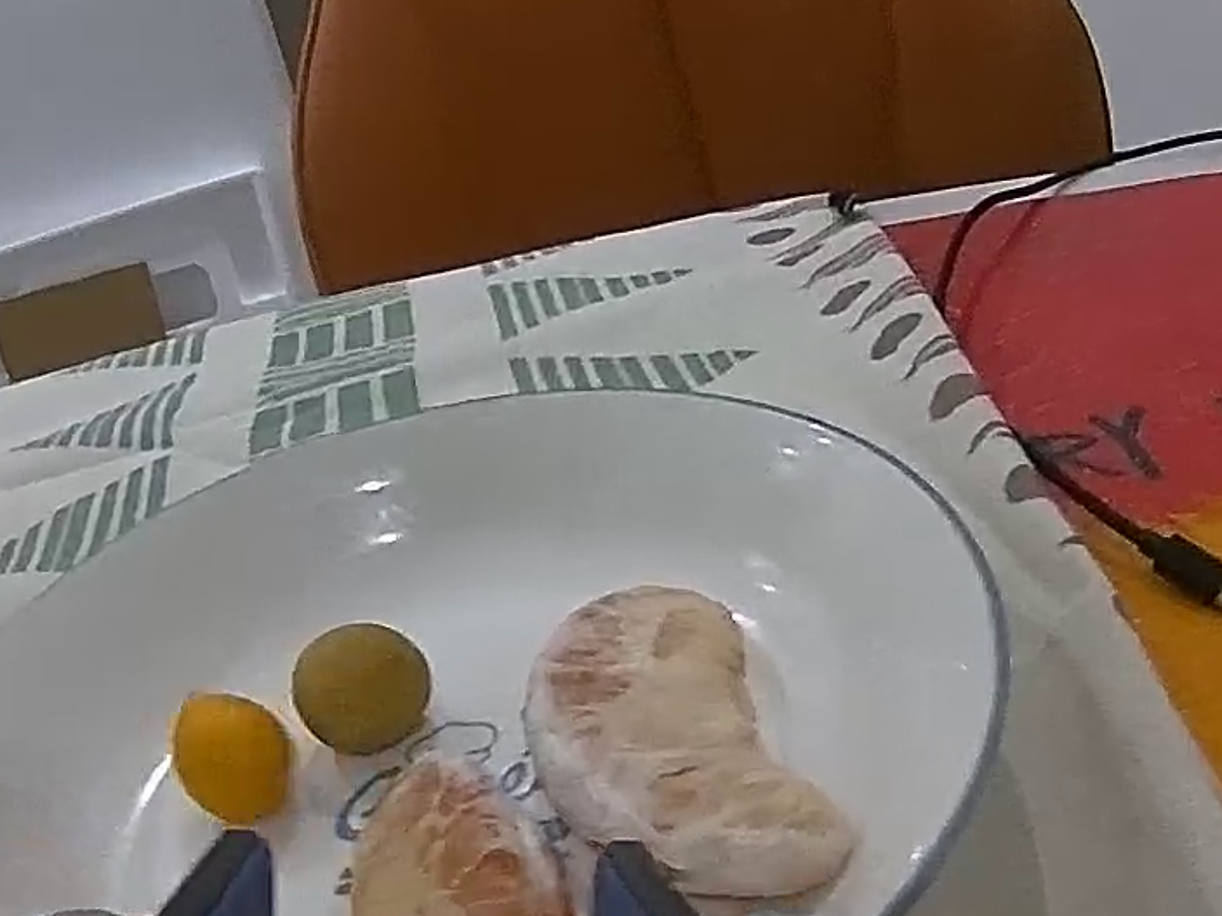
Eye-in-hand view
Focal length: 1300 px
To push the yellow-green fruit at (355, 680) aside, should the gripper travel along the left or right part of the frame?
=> Left.
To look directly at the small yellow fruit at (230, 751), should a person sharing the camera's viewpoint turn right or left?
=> Left.
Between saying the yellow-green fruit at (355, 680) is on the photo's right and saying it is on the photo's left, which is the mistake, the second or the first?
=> The first.
